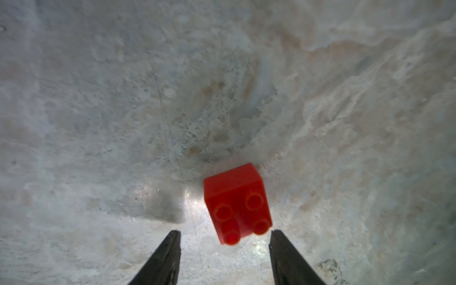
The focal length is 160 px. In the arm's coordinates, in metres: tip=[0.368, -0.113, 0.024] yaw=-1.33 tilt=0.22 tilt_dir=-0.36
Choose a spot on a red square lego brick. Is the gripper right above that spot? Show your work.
Red square lego brick: at (237, 204)
Spot straight below the gripper: (225, 235)
Error right in the image ≈ 0.005 m
Error up in the image ≈ 0.024 m
Image right, in the arm's axes = (cos(yaw), sin(yaw)) = (cos(-1.33), sin(-1.33)) = (0.238, -0.971)
Image up, in the arm's axes = (-sin(yaw), cos(yaw)) = (0.971, 0.238)
Move = error right × image right + error up × image up = 0.005 × (0.238, -0.971) + 0.024 × (0.971, 0.238) = (0.024, 0.001) m
Goal = tip + move = (0.368, -0.113) + (0.024, 0.001) = (0.392, -0.112) m
Length of the move = √(0.024² + 0.001²) = 0.024 m
Lined up (within 0.02 m)? 0.024 ≥ 0.02, so no
